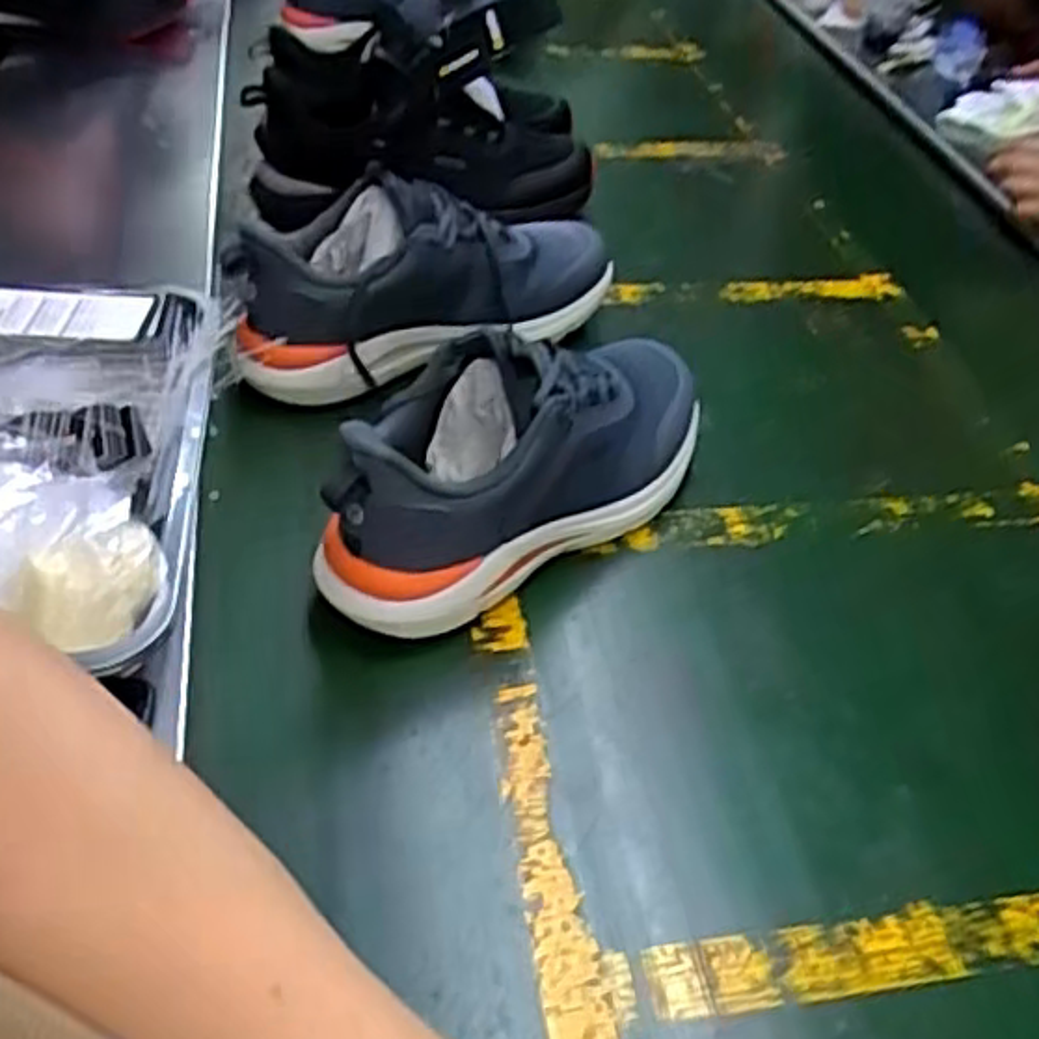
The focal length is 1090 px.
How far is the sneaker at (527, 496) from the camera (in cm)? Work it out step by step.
Opposite edges: (313, 582), (690, 370)
True span across the line of sight ≈ 27.4 cm
Apparent span = √((690 - 313)² + (582 - 370)²) = 433 px
Distance = focal length · true span / apparent span = 1090 · 27.4 / 433 = 69.0 cm
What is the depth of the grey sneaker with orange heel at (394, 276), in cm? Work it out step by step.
Opposite edges: (233, 341), (599, 234)
True span across the line of sight ≈ 29.1 cm
Apparent span = √((599 - 233)² + (341 - 234)²) = 381 px
Distance = focal length · true span / apparent span = 1090 · 29.1 / 381 = 83.3 cm
